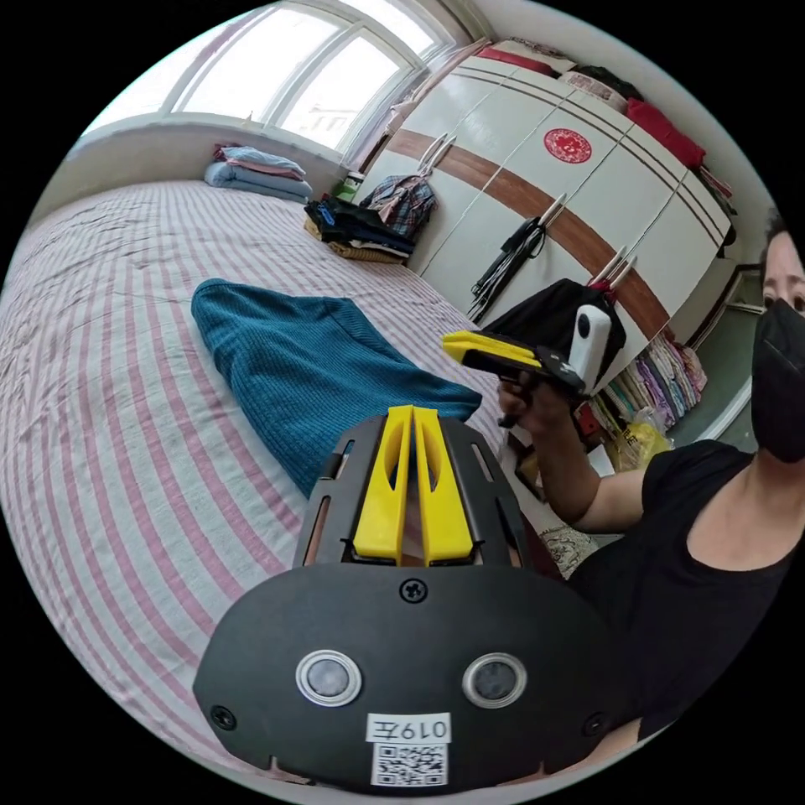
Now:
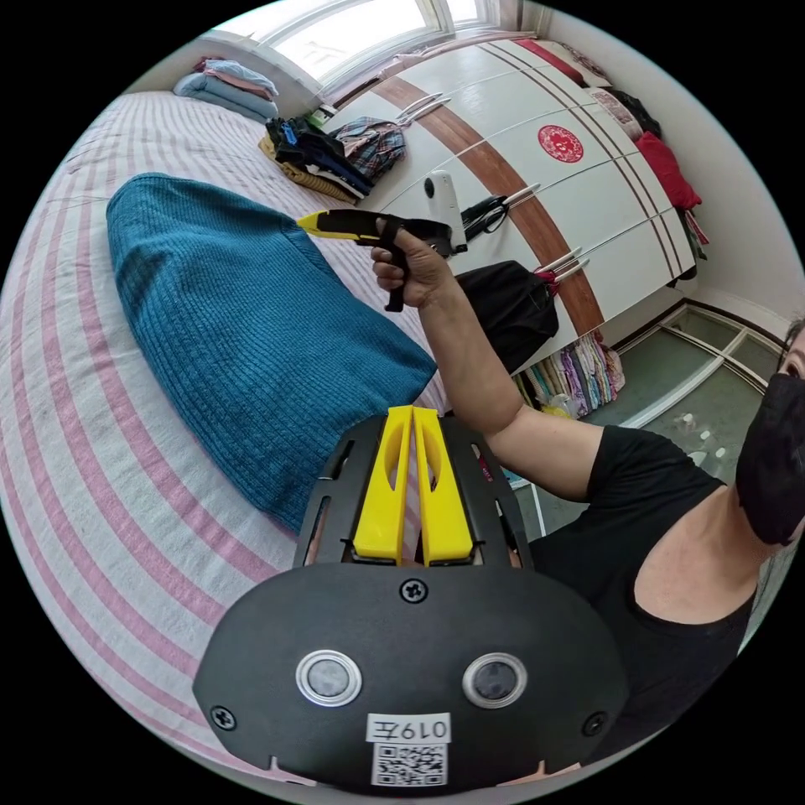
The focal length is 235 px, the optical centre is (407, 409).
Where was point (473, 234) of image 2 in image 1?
[519, 263]
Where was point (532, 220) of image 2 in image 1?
[571, 233]
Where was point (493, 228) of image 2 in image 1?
[537, 252]
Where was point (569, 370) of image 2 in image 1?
[648, 379]
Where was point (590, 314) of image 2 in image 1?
[654, 312]
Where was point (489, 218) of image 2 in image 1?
[530, 243]
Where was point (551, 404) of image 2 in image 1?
[636, 421]
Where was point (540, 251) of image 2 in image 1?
[588, 261]
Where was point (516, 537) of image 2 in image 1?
on the gripper
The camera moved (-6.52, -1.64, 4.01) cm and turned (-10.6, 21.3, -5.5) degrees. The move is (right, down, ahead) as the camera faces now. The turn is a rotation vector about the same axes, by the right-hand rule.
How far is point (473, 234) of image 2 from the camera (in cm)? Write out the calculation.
In image 1: (519, 263)
Lens distortion: too large to triangulate
Depth ≈ 123.8 cm
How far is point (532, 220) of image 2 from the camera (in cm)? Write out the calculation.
In image 1: (571, 233)
Lens distortion: too large to triangulate
Depth ≈ 110.7 cm
